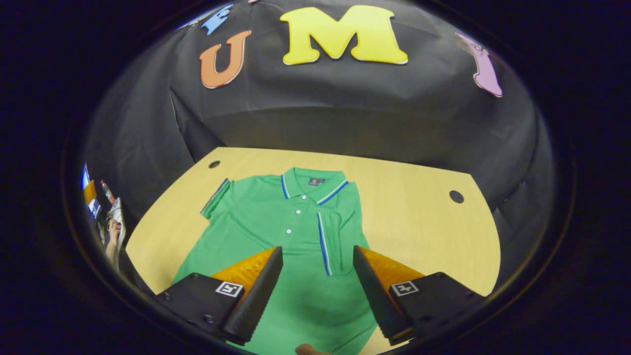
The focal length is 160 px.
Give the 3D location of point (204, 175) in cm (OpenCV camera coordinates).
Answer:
(-40.8, -2.7, 47.2)

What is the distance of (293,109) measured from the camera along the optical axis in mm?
443

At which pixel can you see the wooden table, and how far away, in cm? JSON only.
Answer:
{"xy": [419, 217], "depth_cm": 29.4}

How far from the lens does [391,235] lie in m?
0.268

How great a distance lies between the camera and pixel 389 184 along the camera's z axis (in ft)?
1.301

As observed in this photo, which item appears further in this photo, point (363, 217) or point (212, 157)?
point (212, 157)

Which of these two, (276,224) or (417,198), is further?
(417,198)

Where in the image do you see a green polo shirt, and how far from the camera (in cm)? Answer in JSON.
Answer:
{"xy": [291, 231], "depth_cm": 28.8}

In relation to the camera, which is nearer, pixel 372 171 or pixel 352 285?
pixel 352 285

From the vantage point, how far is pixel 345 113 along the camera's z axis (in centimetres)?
41.0

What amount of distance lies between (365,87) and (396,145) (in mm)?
221

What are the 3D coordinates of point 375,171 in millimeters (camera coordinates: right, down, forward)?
(175, -35, 446)

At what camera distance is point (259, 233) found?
282 millimetres

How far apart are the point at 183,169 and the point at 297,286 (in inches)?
30.08

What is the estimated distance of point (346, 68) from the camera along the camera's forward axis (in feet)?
1.022

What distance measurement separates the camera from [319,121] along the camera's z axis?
0.452 meters

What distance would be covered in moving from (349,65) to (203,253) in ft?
2.024

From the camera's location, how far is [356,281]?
19.8cm

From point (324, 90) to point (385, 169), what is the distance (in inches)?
12.67
